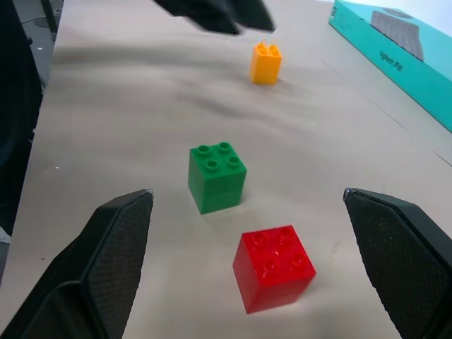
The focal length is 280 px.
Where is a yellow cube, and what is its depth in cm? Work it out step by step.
Pixel: (266, 63)
Edge pixels: (263, 83), (268, 44)
Apparent span = sqrt((268 - 263)**2 + (83 - 44)**2) = 39 px
True span ~ 4.9 cm
Depth = focal length * true span / apparent span = 280 * 4.9 / 39 = 35.2 cm
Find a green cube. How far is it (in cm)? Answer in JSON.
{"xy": [215, 177], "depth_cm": 17.7}
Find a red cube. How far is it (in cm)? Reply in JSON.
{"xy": [273, 267], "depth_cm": 13.4}
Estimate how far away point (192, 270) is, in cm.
16.2
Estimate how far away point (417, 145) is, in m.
0.30
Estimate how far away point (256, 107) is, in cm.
30.2
